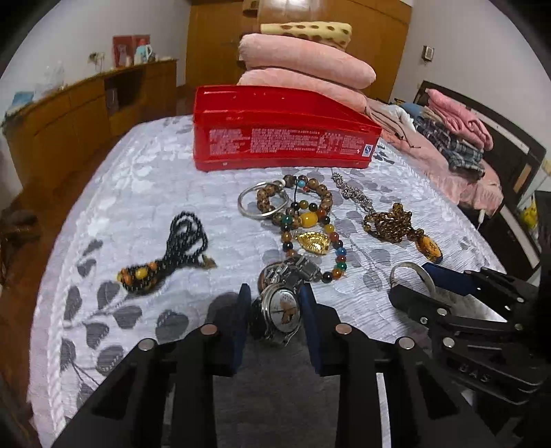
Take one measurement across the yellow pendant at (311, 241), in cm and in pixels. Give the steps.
True size ≈ 2.7 cm
Edge pixels: (296, 236), (329, 247)
Size in pixels = √((329 - 296)² + (247 - 236)²) = 35 px
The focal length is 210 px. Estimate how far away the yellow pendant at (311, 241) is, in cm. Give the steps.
Depth = focal length × true size / size in pixels = 210 × 2.7 / 35 = 16.2 cm
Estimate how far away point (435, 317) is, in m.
0.094
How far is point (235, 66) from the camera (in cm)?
266.0
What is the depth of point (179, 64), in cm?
242.6
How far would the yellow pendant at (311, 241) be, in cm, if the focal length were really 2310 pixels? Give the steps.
Depth = focal length × true size / size in pixels = 2310 × 2.7 / 35 = 178.2 cm
